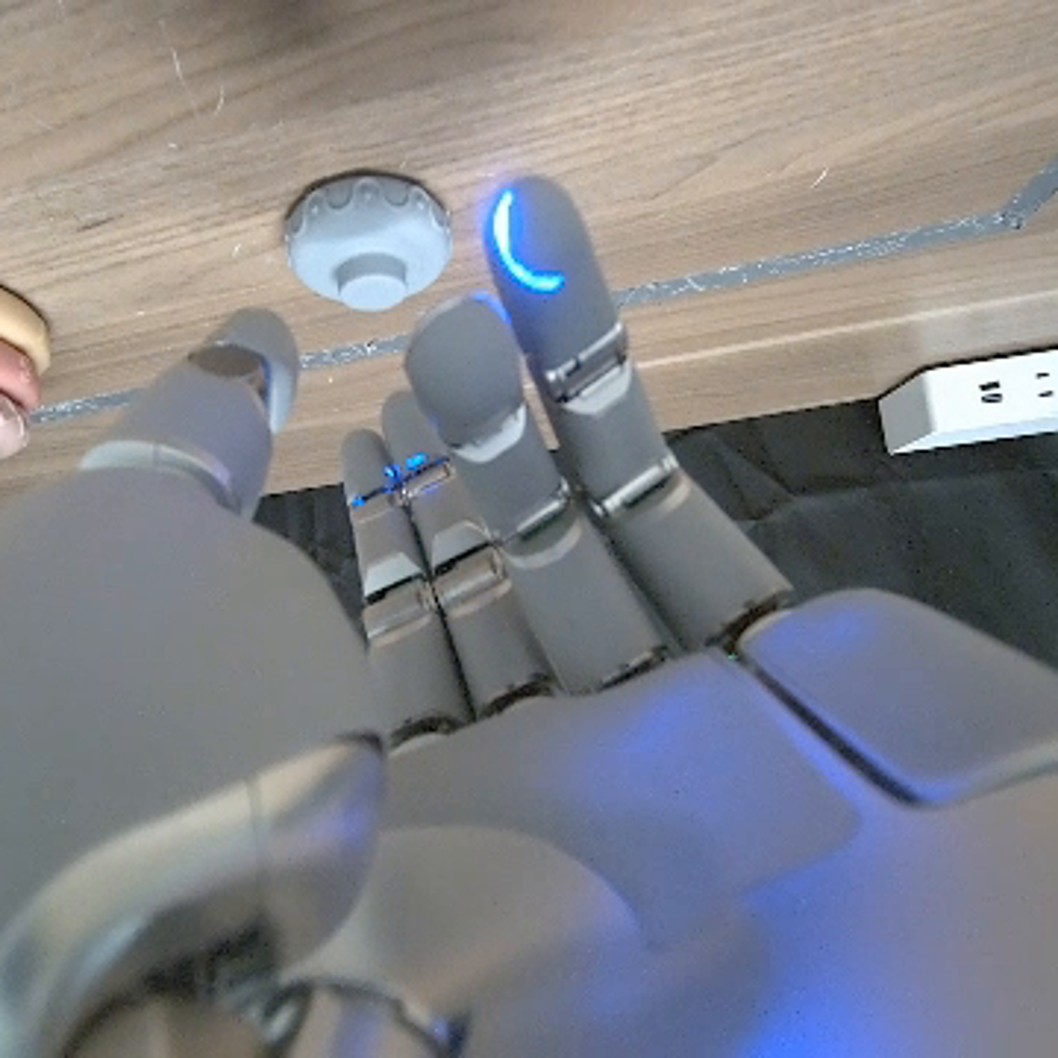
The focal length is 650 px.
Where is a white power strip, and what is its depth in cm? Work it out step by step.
Position in the image: (1012, 395)
Edge pixels: (1010, 358), (1023, 436)
Apparent size = √((1023 − 1010)² + (436 − 358)²) = 79 px
True size ≈ 5.7 cm
Distance = focal length × true size ÷ apparent size = 650 × 5.7 ÷ 79 = 46.9 cm
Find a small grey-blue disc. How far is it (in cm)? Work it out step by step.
Position in the image: (365, 239)
Edge pixels: (283, 240), (451, 240)
Apparent size = 451 − 283 = 168 px
True size ≈ 5.8 cm
Distance = focal length × true size ÷ apparent size = 650 × 5.8 ÷ 168 = 22.4 cm
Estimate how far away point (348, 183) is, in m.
0.214
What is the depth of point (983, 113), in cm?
21.9
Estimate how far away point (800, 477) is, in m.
0.538
